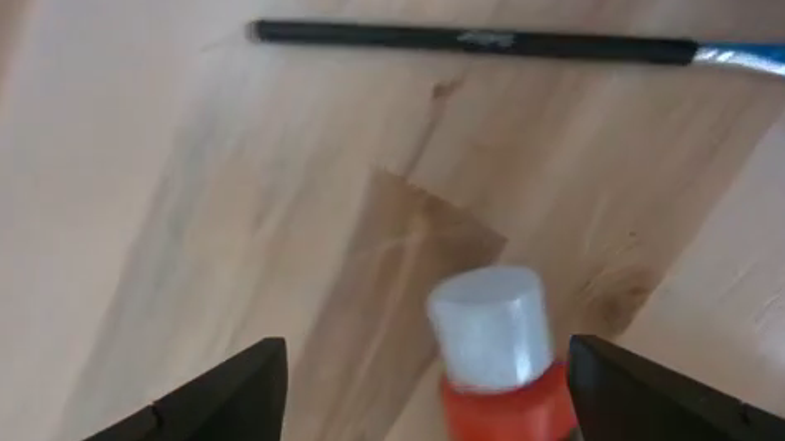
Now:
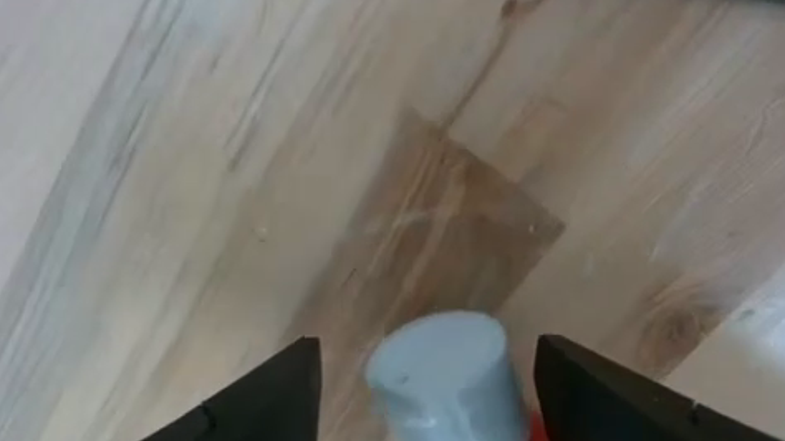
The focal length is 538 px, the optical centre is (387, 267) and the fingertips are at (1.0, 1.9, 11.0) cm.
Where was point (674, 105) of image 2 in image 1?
[570, 142]
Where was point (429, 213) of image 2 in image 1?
[403, 239]
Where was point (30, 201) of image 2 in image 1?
[118, 262]
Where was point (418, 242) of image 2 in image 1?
[397, 262]
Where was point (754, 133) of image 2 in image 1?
[634, 156]
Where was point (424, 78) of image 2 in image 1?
[385, 145]
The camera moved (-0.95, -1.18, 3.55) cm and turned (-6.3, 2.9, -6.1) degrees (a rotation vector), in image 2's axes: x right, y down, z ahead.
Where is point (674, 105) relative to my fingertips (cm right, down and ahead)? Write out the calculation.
Match in image 1: (570, 142)
Lens distortion: small
With the camera's turn undone = (570, 142) rotated by (6.3, -2.9, 6.1) degrees = (561, 100)
Disparity in x = 561 − 674 = -113 px
Pixels from centre = 561 − 387 = 174 px
Depth = (focal length × move right − pixels from centre × move ahead) ÷ disparity = (538 × (-0.95) − 174 × 3.55) ÷ (-113) = (-511.1 − 617.7) ÷ (-113) = -1128.8 ÷ (-113) = 10.0 cm
Right of the camera = (x − centre x) × depth ÷ focal length = (674 − 387) × 10.0 ÷ 538 = 5.3 cm
Down from the camera = (y − centre y) × depth ÷ focal length = (105 − 267) × 10.0 ÷ 538 = -3.0 cm
Offset = (right, down, depth) − fingertips = (5.3, -3.0, 10.0) − (1.0, 1.9, 11.0) = (4.3, -4.9, -1.0) cm
If I closed now, would that point be between the fingertips? no
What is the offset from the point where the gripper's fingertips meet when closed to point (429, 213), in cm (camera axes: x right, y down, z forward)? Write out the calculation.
Match in image 1: (403, 239)
Lens distortion: small
With the camera's turn undone = (403, 239) rotated by (6.3, -2.9, 6.1) degrees = (382, 180)
Disparity in x = 382 − 429 = -47 px
Pixels from centre = 382 − 387 = -5 px
Depth = (focal length × move right − pixels from centre × move ahead) ÷ disparity = (538 × (-0.95) − (-5) × 3.55) ÷ (-47) = (-511.1 − (-17.75)) ÷ (-47) = -493.35 ÷ (-47) = 10.5 cm
Right of the camera = (x − centre x) × depth ÷ focal length = (429 − 387) × 10.5 ÷ 538 = 0.8 cm
Down from the camera = (y − centre y) × depth ÷ focal length = (213 − 267) × 10.5 ÷ 538 = -1.1 cm
Offset = (right, down, depth) − fingertips = (0.8, -1.1, 10.5) − (1.0, 1.9, 11.0) = (-0.2, -3.0, -0.5) cm
If I closed now, would that point be between the fingertips? no
